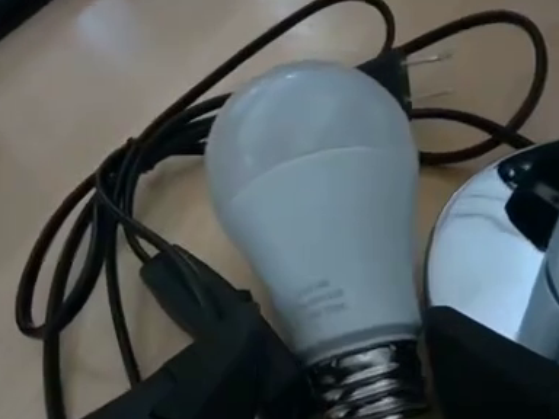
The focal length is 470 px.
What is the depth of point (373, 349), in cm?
10.5
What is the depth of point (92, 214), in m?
0.171
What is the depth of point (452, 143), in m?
0.179
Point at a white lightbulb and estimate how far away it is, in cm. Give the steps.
Location: (318, 221)
Opposite edges: (309, 61), (320, 405)
Apparent size = √((320 - 309)² + (405 - 61)²) = 344 px
Physical size ≈ 8.5 cm
Depth = focal length · physical size / apparent size = 470 · 8.5 / 344 = 11.6 cm
